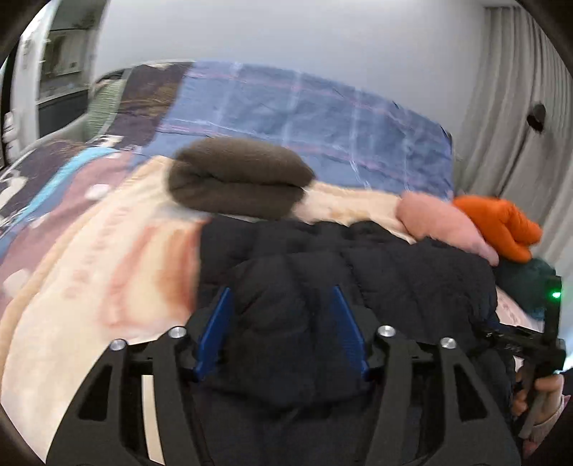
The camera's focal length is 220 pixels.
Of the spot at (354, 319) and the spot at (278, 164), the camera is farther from the spot at (278, 164).
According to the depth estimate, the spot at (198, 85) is 802 mm from the camera.
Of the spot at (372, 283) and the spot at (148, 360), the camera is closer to the spot at (148, 360).
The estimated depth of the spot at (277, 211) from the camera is 379 mm.
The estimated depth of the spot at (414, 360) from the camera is 60 mm.
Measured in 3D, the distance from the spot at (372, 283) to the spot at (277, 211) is 231 mm.
